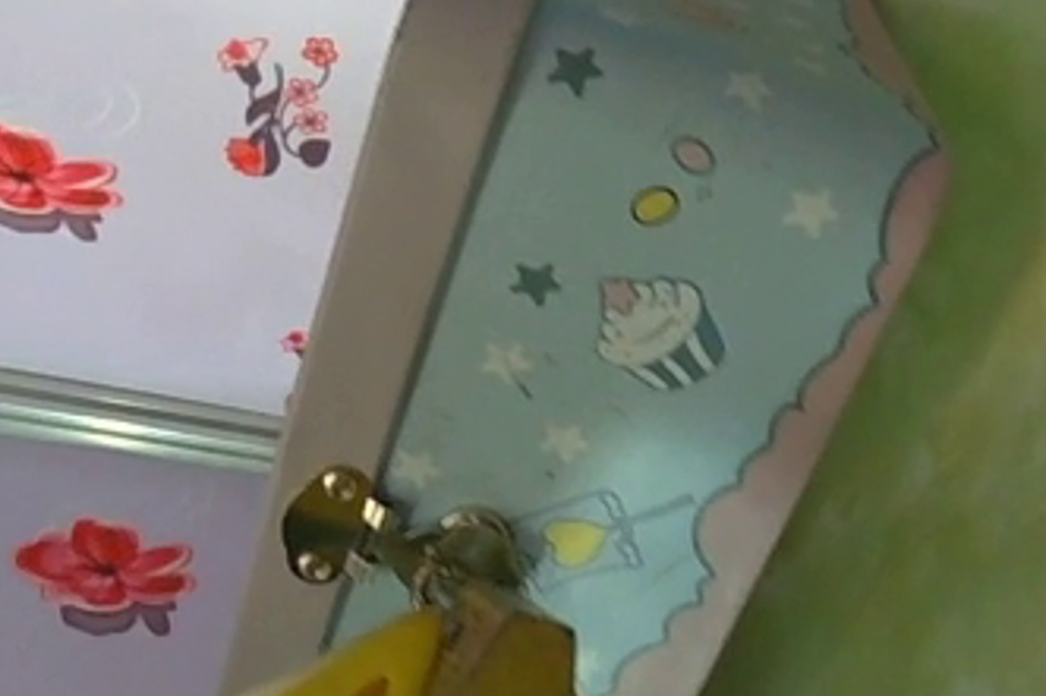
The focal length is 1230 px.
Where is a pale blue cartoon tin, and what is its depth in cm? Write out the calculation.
Location: (650, 181)
Edge pixels: (364, 161), (844, 400)
Apparent size = sqrt((844 - 364)^2 + (400 - 161)^2) = 536 px
Real size ≈ 8.0 cm
Distance = focal length * real size / apparent size = 1230 * 8.0 / 536 = 18.4 cm
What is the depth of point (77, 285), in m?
0.835
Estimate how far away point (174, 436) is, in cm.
91.2
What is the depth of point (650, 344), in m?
0.182
